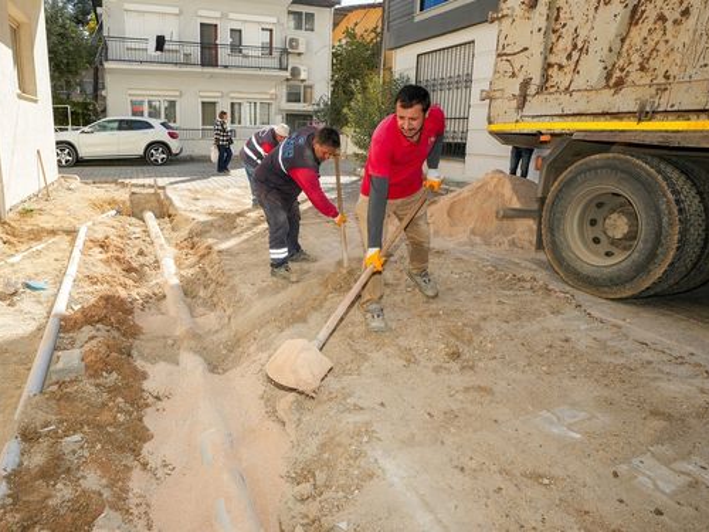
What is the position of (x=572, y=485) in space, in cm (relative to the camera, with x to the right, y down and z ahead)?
(91, 92, 228)

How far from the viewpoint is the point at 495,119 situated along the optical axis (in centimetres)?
497

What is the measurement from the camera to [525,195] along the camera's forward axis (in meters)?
6.21

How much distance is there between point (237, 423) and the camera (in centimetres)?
324

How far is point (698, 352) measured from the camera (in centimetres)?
330

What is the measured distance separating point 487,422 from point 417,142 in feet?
6.66

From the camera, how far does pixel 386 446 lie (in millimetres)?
2578

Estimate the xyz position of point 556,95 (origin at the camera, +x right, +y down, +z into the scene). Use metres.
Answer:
(1.61, -1.36, 4.34)

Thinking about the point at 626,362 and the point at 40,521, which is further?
the point at 626,362

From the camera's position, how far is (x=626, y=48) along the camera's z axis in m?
3.83

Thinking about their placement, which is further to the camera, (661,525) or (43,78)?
(43,78)

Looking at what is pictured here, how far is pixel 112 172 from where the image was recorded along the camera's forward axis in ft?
47.1

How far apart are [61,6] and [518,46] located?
25.8 m

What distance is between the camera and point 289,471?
106 inches

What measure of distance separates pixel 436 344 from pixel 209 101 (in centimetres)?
2055

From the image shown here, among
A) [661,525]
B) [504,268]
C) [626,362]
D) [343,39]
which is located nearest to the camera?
[661,525]

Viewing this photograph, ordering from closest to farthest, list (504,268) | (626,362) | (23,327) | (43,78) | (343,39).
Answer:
(626,362), (23,327), (504,268), (43,78), (343,39)

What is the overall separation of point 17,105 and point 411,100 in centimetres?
755

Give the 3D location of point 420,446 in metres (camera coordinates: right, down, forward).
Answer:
(0.31, 0.86, 2.57)

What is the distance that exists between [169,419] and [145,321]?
65.2 inches

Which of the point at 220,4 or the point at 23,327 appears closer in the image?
the point at 23,327

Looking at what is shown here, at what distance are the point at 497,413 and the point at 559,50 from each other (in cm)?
306

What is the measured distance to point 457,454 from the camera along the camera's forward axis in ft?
8.19
